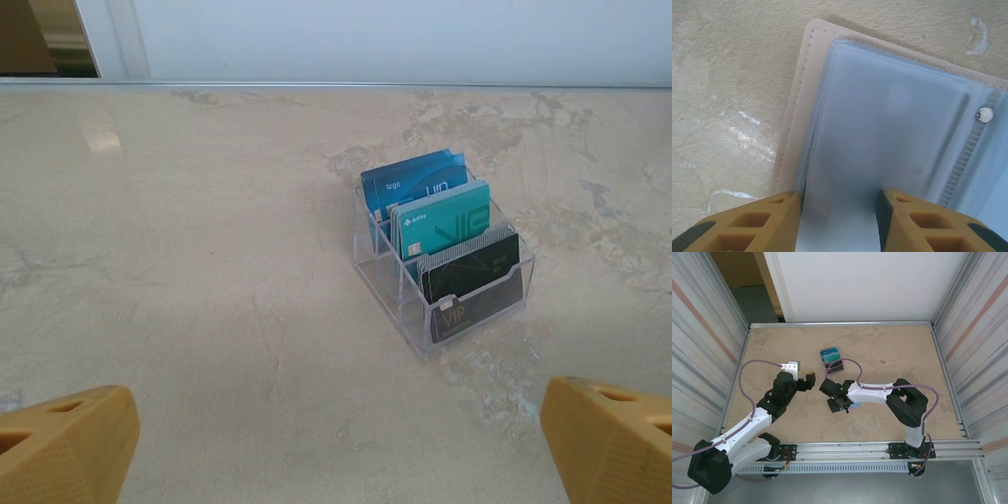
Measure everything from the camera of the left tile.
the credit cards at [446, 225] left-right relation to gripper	Right
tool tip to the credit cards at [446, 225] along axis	209 mm
